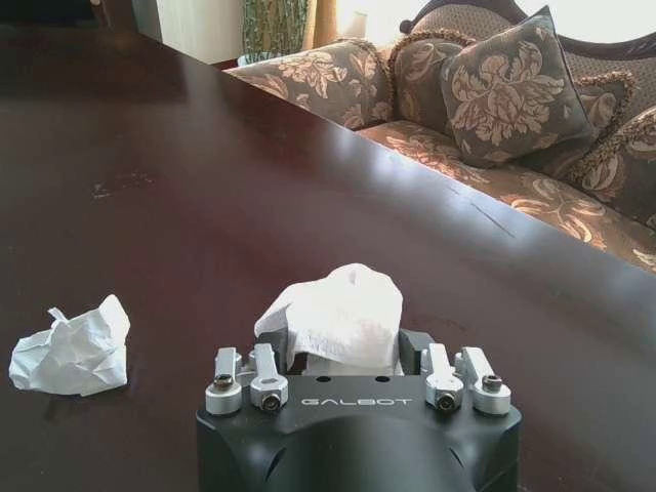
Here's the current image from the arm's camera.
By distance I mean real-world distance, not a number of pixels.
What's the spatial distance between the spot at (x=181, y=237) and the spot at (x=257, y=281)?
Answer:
It's about 7.0 centimeters.
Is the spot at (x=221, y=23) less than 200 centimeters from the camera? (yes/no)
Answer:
No.
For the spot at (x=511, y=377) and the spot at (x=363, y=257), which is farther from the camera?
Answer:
It's the spot at (x=363, y=257).
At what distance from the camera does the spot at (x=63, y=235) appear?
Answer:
It's roughly 27.5 centimeters from the lens.
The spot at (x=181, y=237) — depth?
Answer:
Roughly 28.4 centimeters.
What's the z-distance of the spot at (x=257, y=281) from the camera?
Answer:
Somewhere near 25.8 centimeters.
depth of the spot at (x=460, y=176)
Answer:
Close to 109.5 centimeters.
